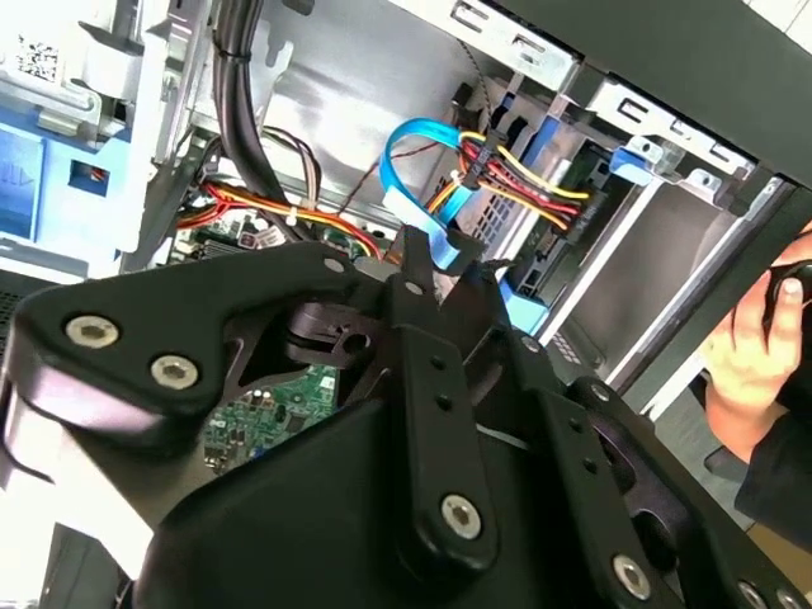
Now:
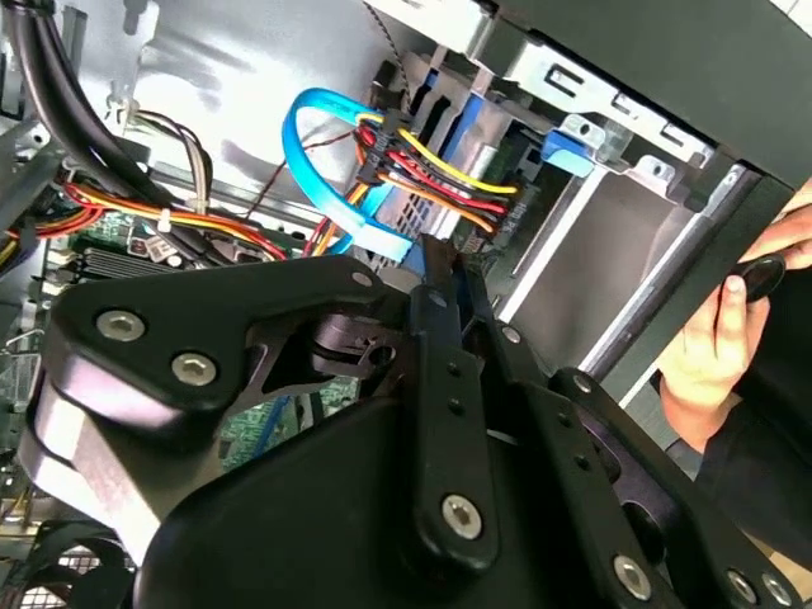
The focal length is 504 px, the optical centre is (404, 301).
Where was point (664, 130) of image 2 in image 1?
[712, 148]
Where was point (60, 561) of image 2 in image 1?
hidden
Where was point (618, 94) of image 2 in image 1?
[676, 120]
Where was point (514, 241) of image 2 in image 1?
[584, 238]
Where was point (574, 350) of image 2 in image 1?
[627, 335]
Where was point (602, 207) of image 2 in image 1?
[654, 212]
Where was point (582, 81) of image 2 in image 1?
[647, 111]
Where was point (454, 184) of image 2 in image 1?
[537, 190]
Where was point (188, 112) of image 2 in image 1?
[294, 126]
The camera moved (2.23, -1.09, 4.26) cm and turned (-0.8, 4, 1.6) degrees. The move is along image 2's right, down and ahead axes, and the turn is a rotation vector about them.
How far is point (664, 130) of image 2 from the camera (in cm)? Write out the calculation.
Match in image 1: (712, 148)
Lens distortion: small
Corrected for the turn = (712, 148) rotated by (0.8, -4, -1.6) degrees = (663, 139)
Disparity in y = 139 - 130 = 9 px, too small to triangulate
Depth by eye ≈ 15.5 cm
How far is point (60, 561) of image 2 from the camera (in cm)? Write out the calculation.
Match in image 1: hidden, so can't triangulate
Depth by eye ≈ 32.2 cm
